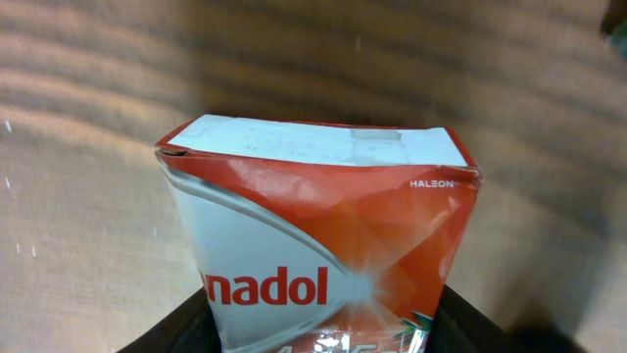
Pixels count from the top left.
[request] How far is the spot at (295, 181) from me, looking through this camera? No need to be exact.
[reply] 0.06 metres
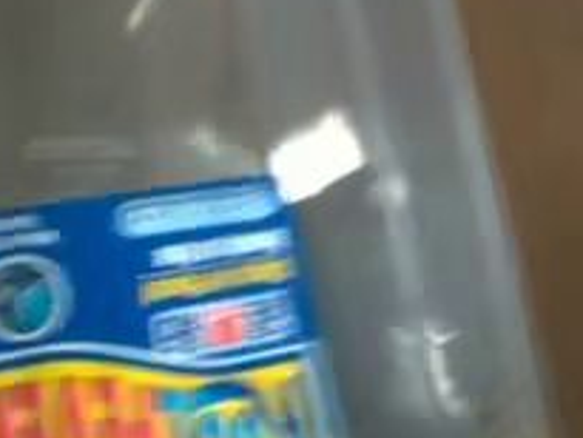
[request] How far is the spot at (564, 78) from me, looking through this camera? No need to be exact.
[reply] 0.37 metres
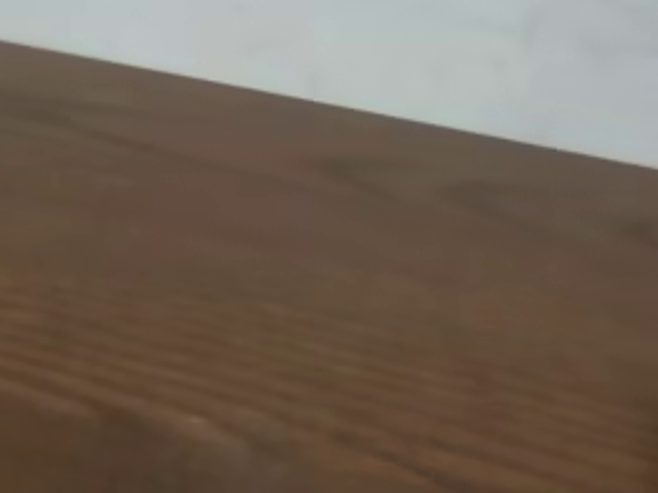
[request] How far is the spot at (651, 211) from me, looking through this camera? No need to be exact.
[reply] 0.56 metres
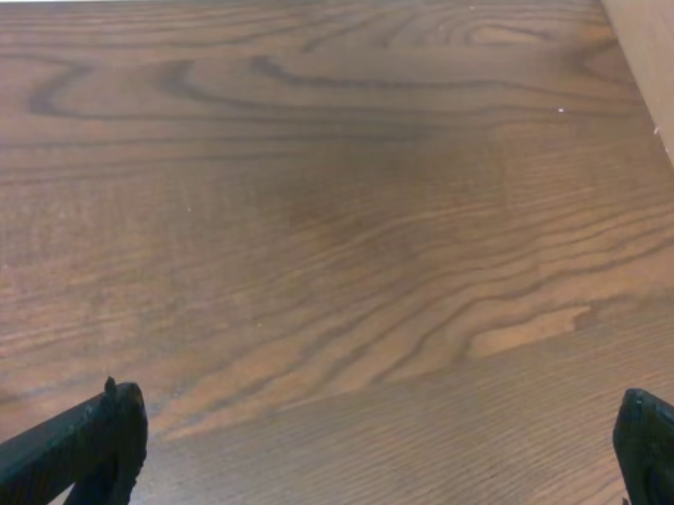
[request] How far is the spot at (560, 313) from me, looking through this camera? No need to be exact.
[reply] 0.39 metres
